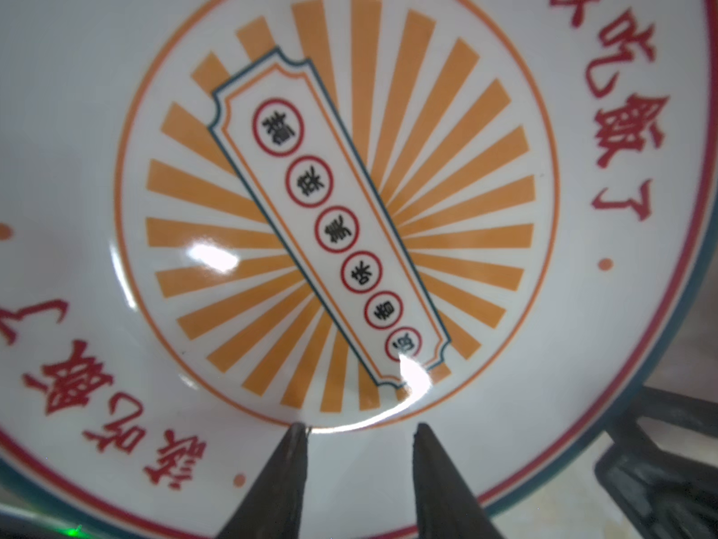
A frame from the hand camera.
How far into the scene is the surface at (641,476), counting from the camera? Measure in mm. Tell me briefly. 86 mm from the camera.
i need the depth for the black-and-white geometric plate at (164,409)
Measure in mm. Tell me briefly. I can't tell, because I don't see any black-and-white geometric plate.
